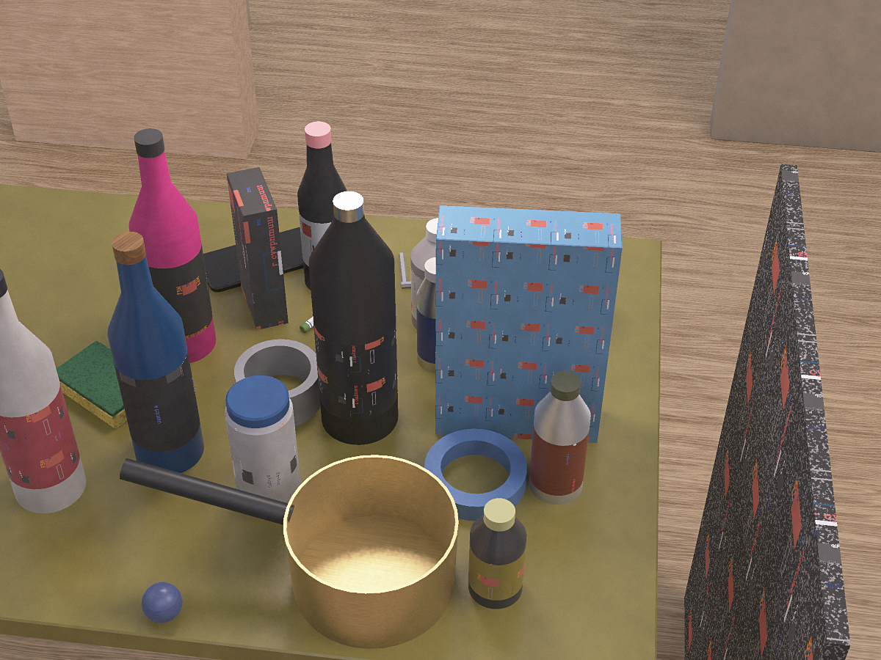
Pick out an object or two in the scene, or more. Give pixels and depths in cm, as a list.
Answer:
- box (258, 247): 153.5 cm

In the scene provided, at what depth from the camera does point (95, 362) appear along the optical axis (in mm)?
1540

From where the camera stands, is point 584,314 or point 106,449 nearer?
point 584,314

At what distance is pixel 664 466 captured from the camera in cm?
250.7

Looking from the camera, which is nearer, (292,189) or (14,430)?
(14,430)

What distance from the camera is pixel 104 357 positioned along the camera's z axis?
1546 mm

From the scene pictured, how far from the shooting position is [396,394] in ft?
4.842

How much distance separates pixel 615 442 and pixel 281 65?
2.283 m

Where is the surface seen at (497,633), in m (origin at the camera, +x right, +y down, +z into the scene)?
(0.056, 0.300, 1.304)

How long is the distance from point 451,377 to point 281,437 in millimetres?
206

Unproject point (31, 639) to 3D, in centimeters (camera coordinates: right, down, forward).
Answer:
(-68.5, 52.0, 222.0)

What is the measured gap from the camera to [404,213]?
3065mm

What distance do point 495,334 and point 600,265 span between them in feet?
0.467

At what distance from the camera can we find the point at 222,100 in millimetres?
3099

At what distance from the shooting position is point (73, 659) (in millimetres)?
2192

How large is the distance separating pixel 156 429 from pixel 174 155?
6.350 feet

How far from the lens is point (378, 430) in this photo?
4.845ft

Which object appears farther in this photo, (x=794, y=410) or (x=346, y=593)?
(x=794, y=410)
